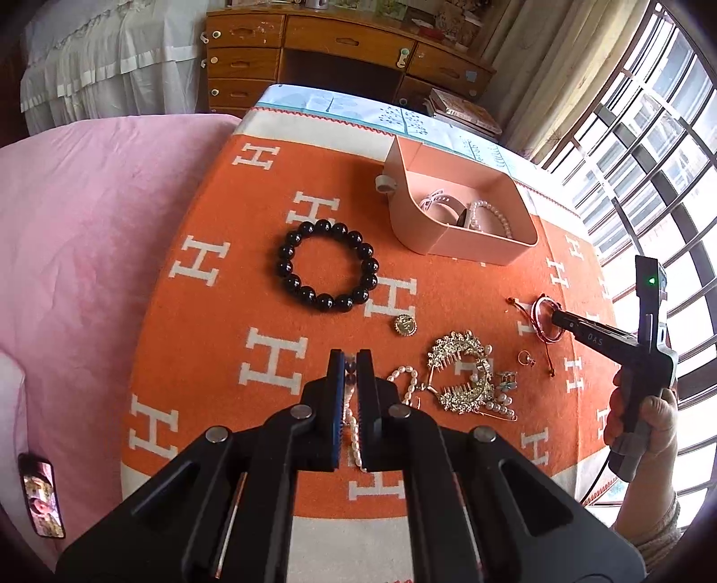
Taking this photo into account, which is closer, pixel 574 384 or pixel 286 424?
pixel 286 424

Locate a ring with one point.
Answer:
[525,358]

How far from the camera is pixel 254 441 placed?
0.06 metres

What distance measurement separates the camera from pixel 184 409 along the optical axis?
0.527 ft

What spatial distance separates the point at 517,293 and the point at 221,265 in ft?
1.04

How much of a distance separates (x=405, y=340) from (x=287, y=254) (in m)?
0.12

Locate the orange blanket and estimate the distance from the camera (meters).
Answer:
(251, 278), 0.221 meters

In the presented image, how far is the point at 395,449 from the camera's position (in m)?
0.06

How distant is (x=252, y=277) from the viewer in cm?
22.1

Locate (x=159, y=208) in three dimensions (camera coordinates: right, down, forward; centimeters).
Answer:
(-32.2, -12.2, 36.9)

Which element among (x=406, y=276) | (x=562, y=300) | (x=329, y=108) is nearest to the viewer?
(x=406, y=276)

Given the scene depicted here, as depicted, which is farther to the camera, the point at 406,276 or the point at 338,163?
the point at 338,163

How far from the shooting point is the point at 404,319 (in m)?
0.23

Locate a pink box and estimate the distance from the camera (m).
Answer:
(462,211), 0.299 m

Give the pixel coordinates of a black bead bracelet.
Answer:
(327, 265)

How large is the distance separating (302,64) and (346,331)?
4.076 feet

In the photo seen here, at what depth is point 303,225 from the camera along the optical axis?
24.2 cm

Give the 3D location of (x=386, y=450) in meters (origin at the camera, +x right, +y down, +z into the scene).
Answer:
(0.009, 0.045, 0.063)

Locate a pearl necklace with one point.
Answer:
(354, 431)

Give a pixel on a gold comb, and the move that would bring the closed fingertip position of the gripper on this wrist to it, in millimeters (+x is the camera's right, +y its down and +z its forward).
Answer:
(462, 372), offset (99, 47, 93)

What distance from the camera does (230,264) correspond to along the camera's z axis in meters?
0.22

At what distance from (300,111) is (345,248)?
259mm

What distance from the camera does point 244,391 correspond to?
179 mm
